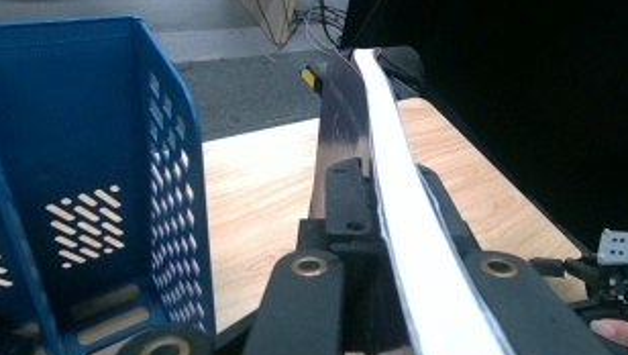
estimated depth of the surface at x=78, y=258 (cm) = 36.7
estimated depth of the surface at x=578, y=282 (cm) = 56.8
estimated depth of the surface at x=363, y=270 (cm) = 7.9
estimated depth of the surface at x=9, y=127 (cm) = 25.4
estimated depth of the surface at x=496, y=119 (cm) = 152.8
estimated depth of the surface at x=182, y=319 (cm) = 35.6
